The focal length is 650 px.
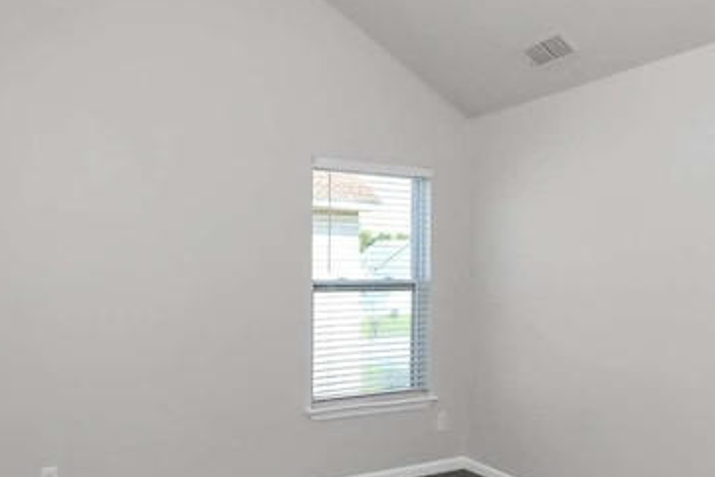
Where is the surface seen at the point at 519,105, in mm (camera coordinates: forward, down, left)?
(4087, -782, -968)

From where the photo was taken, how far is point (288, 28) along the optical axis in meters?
3.87

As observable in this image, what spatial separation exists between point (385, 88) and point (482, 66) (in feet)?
2.00

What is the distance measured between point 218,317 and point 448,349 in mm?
1627

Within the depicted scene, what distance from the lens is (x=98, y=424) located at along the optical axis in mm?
3170

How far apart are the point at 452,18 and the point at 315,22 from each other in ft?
2.67

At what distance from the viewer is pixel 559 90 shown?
3.81m

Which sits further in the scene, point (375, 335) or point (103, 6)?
point (375, 335)

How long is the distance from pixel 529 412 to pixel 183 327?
2.11 m

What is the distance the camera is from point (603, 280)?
3526 millimetres

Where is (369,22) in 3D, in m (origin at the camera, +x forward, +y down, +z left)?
(4.02, -1.26, -0.06)

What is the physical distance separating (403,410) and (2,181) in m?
2.64

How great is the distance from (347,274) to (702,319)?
1914 millimetres

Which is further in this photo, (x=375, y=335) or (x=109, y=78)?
(x=375, y=335)

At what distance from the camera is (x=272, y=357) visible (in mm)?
3699

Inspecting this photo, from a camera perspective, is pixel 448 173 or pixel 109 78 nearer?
pixel 109 78

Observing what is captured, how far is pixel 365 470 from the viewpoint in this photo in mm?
3996

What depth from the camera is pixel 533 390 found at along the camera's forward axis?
389 cm

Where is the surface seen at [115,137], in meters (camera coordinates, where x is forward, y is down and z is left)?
(3.29, -0.50, 1.22)

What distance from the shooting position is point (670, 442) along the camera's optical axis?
3119 millimetres

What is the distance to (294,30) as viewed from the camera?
3.89m
